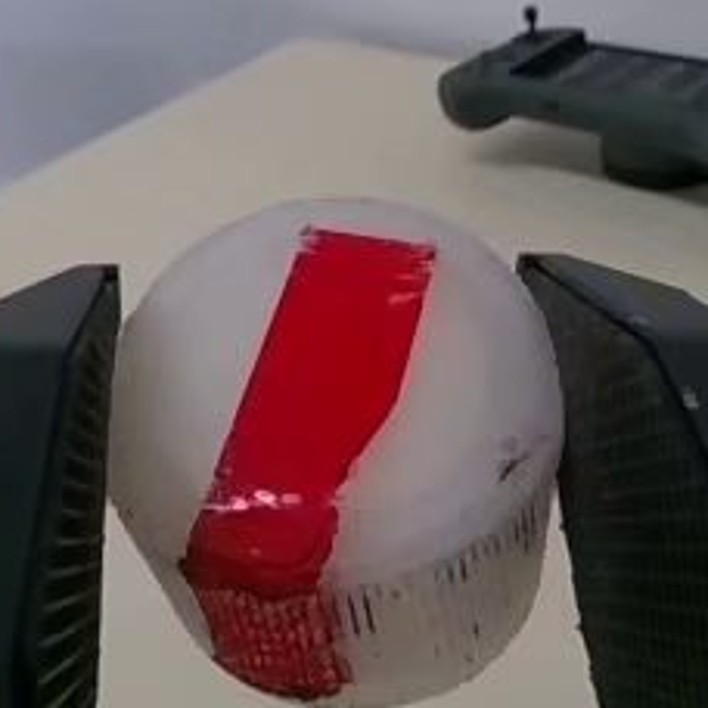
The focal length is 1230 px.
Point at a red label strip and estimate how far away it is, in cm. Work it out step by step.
Pixel: (318, 402)
Endpoints: (251, 685), (346, 235)
Span in pixels = sqrt((346 - 251)**2 + (685 - 235)**2) = 460 px
True span ~ 3.3 cm
Distance from the camera = focal length * true span / span in pixels = 1230 * 3.3 / 460 = 8.8 cm
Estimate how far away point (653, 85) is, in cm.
62.1
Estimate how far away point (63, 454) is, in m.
0.070
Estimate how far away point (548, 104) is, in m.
0.641
